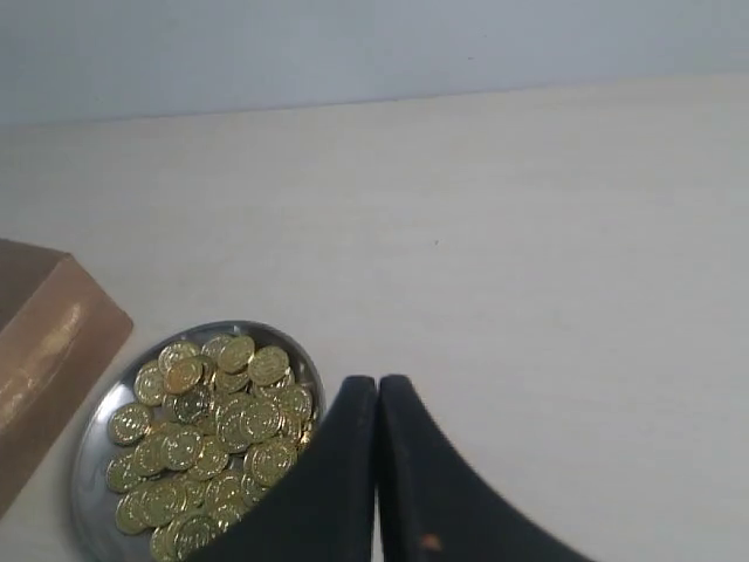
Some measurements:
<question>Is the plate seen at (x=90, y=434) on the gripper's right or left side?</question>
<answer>left</answer>
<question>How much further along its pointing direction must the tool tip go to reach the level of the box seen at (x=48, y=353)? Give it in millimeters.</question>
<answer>307 mm</answer>
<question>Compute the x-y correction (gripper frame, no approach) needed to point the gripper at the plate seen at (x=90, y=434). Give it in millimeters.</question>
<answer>219 mm to the left, 219 mm down</answer>
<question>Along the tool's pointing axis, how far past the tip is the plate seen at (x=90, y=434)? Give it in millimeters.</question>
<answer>283 mm</answer>
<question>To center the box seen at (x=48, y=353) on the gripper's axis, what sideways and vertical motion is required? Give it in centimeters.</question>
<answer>25.2 cm to the left, 15.9 cm down</answer>
